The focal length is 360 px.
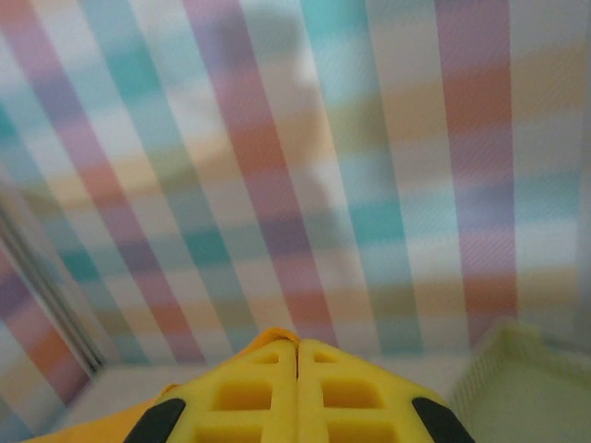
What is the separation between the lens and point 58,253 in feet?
2.816

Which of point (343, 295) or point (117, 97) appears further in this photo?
point (343, 295)

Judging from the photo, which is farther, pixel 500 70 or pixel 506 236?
pixel 506 236

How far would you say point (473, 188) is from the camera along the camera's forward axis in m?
0.581

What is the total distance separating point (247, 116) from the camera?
60.7cm

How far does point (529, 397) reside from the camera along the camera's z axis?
0.584 metres

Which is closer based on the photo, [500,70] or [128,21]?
[500,70]

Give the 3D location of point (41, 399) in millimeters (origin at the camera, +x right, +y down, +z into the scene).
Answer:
(-601, 424, 864)

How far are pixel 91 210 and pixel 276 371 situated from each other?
82.3 centimetres

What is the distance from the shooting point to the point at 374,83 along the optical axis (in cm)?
54.2

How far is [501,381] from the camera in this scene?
62.1 centimetres

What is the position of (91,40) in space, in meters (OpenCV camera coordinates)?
(-0.336, -0.308, 0.606)

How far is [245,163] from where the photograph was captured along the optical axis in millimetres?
647

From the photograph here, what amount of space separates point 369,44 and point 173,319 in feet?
2.375

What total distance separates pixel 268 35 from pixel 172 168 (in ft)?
0.975

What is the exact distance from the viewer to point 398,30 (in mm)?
504

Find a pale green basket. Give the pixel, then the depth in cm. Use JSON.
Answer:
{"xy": [526, 388], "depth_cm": 60.0}

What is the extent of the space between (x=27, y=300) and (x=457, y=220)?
3.188ft
